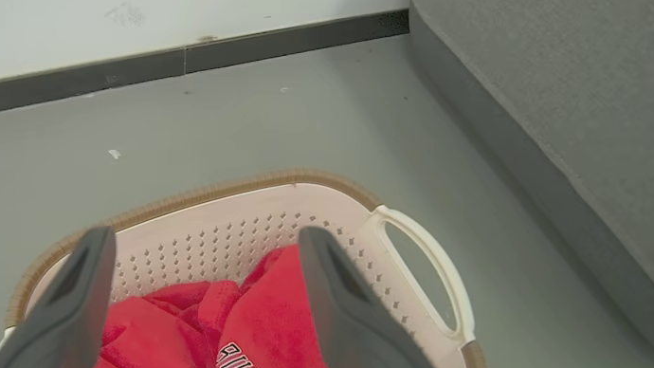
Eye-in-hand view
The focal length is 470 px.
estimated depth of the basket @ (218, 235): 15 inches
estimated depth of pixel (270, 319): 14 inches
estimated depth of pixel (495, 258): 23 inches
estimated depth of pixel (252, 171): 22 inches
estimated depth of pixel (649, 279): 18 inches
